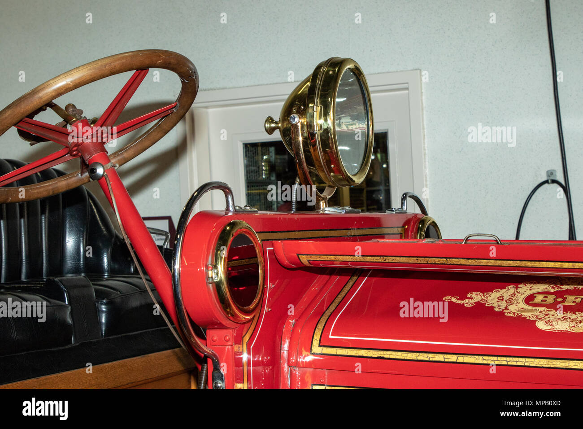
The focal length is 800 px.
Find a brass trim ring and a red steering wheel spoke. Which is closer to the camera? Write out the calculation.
Brass trim ring: pixel (223, 271), depth ≈ 135.1 cm
Red steering wheel spoke: pixel (143, 120), depth ≈ 166.5 cm
Compare the depths: 135.1 < 166.5
Closer: brass trim ring
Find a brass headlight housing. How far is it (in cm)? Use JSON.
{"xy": [328, 124], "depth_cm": 168.8}
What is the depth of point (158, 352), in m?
2.171
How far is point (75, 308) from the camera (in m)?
2.098
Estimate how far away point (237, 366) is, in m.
1.409
